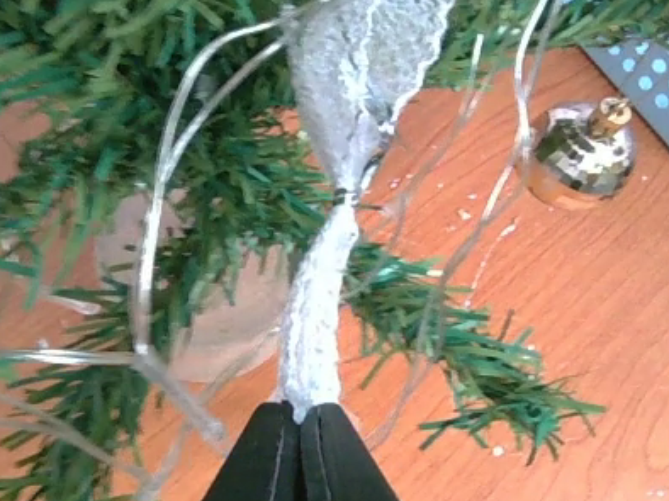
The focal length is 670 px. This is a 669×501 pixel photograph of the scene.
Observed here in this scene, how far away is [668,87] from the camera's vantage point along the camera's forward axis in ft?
1.277

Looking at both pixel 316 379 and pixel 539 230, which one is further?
pixel 539 230

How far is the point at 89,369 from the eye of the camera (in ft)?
0.509

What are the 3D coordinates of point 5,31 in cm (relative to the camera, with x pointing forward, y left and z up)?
(11.6, 6.1, 4.0)

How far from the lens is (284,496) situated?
0.071 meters

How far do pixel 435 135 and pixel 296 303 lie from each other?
30.7cm

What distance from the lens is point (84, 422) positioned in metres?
0.148

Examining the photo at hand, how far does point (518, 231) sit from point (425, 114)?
0.089 m

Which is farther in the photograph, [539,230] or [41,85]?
[539,230]

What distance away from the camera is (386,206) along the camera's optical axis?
368 mm

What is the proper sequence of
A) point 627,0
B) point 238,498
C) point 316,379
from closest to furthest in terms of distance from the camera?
point 238,498
point 316,379
point 627,0

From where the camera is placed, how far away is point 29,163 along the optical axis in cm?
11.9

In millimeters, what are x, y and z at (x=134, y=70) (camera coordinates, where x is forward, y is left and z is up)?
(139, 43, 39)

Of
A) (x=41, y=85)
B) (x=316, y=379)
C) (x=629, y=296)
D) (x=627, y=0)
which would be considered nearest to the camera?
(x=316, y=379)

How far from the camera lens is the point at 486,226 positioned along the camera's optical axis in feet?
1.201

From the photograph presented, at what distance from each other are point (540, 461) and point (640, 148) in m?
0.205

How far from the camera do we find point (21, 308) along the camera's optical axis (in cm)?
31.1

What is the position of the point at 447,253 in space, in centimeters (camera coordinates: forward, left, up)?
(35.9, -6.0, -0.1)

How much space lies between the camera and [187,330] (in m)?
0.166

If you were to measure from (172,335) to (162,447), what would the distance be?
0.154 m

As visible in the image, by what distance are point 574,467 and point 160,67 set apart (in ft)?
0.894

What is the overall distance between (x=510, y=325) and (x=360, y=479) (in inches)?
11.34
